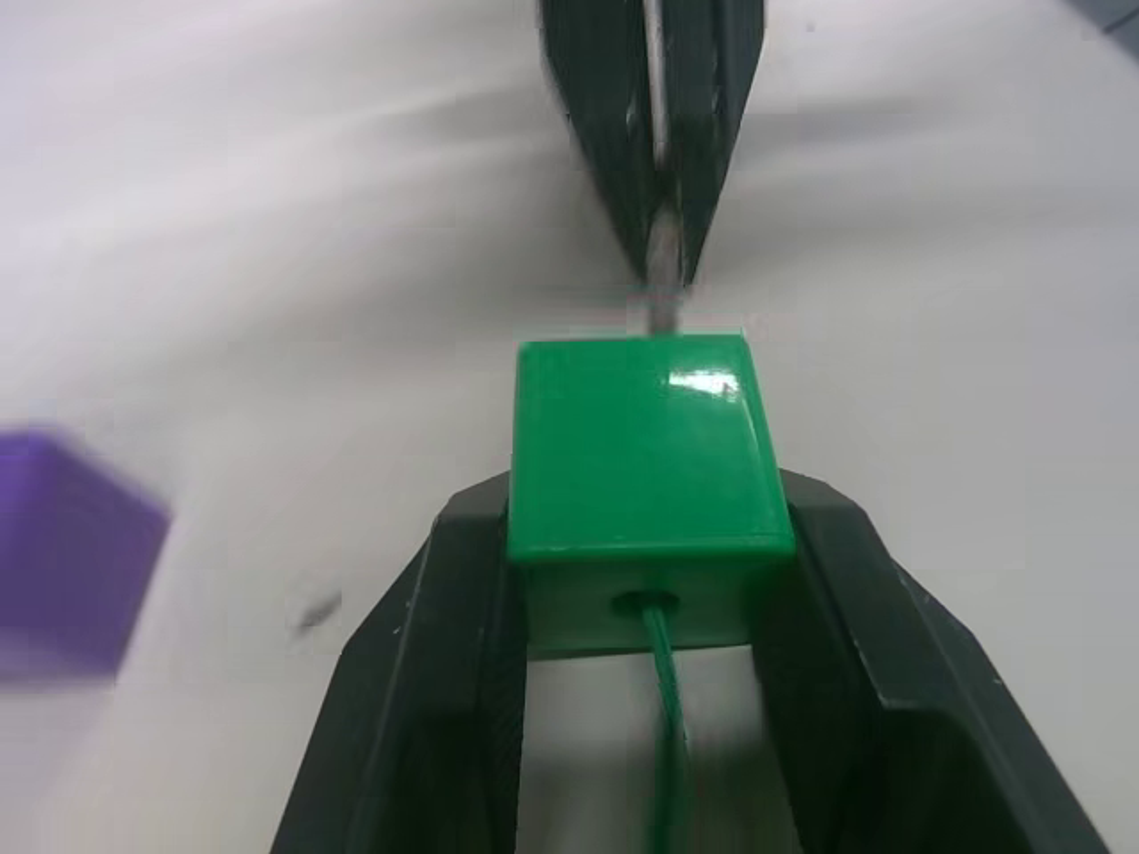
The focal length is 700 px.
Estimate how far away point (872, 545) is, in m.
0.070
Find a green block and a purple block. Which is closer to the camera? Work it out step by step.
Green block: at (646, 490), depth ≈ 7.3 cm
Purple block: at (80, 534), depth ≈ 10.2 cm
Comparison: 7.3 < 10.2
Answer: green block
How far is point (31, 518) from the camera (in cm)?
9.5
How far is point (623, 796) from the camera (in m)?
0.081
